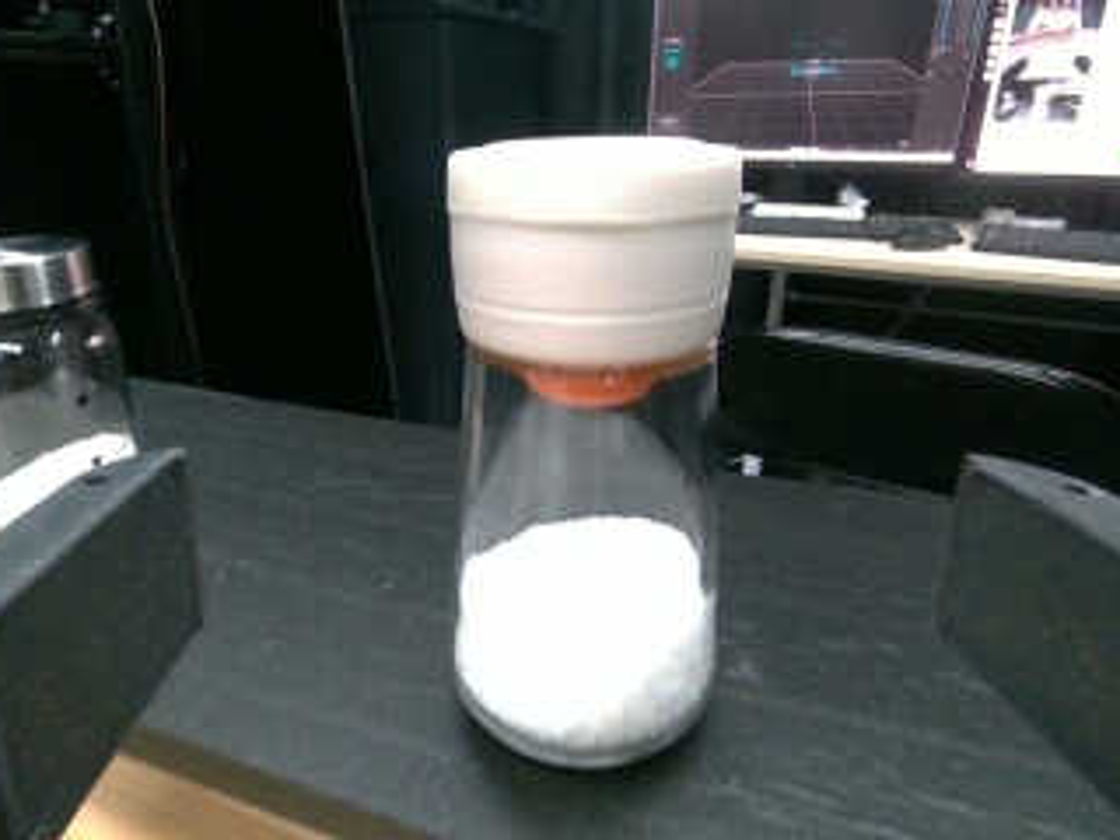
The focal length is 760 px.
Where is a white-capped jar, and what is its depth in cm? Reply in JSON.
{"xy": [586, 456], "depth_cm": 14.6}
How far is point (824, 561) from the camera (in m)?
0.25
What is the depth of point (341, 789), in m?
0.17
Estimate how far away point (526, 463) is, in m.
0.15
